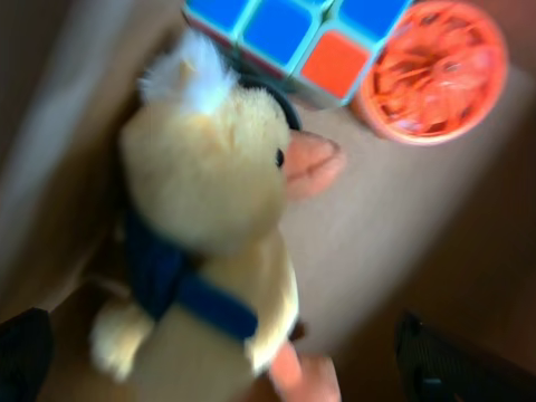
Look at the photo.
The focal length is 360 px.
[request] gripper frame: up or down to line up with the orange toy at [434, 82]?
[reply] up
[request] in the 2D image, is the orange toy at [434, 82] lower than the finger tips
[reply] no
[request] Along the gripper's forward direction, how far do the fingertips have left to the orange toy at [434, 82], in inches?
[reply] 2.9in
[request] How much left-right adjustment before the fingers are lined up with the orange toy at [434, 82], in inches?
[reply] 3.3in right
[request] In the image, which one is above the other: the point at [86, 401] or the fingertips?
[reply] the fingertips
